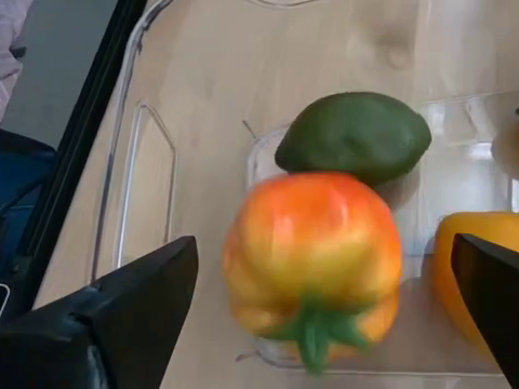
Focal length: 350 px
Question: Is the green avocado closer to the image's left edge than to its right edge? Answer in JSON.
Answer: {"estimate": "no"}

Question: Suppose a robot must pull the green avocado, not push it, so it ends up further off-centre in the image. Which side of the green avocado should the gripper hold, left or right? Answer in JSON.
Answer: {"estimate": "right"}

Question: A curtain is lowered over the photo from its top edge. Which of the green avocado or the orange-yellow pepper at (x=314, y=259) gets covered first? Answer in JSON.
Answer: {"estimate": "the green avocado"}

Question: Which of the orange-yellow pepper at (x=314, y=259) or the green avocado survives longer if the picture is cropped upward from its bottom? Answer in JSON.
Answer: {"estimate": "the green avocado"}

